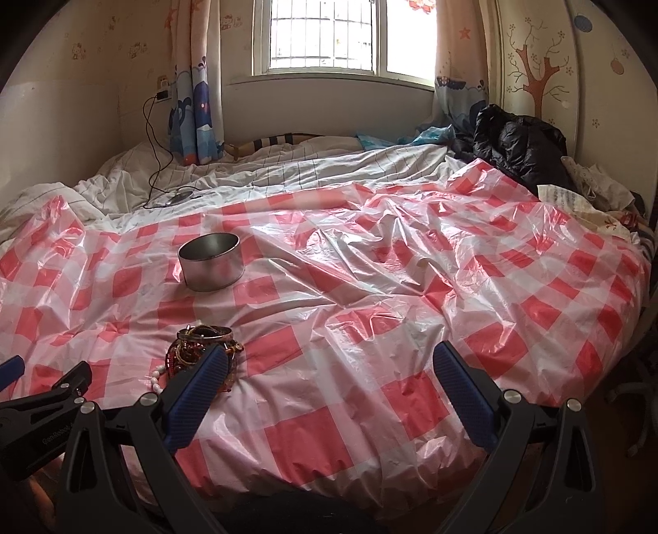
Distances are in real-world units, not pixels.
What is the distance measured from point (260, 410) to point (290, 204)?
464mm

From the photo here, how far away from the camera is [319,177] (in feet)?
2.62

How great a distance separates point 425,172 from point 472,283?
688 millimetres

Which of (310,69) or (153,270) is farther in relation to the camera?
(310,69)

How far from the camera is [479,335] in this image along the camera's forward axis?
218 mm

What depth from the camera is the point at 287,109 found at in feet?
3.38

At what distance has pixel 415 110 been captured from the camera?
1.15 metres

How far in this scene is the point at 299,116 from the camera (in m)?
1.07

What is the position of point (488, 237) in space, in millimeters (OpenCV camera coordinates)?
(310, -74, 425)

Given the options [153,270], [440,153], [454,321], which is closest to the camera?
[454,321]

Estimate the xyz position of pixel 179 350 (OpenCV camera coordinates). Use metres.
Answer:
(-0.145, 0.071, 0.203)

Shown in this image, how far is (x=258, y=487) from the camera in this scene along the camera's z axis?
13.5 centimetres

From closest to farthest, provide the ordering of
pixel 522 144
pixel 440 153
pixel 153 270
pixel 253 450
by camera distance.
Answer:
pixel 253 450 < pixel 153 270 < pixel 522 144 < pixel 440 153

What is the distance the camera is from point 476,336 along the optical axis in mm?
219

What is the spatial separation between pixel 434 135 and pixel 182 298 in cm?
120.9

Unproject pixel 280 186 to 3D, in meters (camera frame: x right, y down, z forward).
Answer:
(-0.165, -0.289, 0.779)

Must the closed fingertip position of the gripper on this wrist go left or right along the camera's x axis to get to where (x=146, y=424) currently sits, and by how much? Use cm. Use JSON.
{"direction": "left", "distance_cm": 5.4}

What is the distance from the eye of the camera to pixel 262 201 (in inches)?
22.18

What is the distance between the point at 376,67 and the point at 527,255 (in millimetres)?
1366

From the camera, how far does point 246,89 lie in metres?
0.92

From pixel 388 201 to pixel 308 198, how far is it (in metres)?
0.18

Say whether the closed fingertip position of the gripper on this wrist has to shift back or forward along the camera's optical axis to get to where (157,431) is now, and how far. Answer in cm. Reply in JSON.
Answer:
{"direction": "back", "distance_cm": 8.1}

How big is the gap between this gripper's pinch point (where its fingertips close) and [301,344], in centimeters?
11.1

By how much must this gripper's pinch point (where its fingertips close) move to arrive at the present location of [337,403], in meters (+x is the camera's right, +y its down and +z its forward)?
(0.004, 0.067, 0.058)

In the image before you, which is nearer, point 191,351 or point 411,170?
point 191,351

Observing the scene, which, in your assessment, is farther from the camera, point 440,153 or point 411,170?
point 440,153

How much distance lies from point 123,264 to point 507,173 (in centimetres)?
102.4
